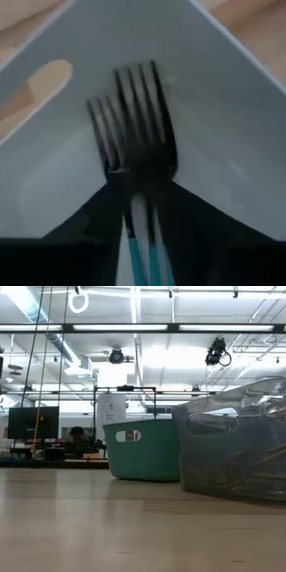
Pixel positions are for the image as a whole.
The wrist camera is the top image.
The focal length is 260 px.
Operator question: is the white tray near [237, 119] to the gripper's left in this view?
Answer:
no
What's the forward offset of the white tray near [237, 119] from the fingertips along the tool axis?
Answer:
45mm
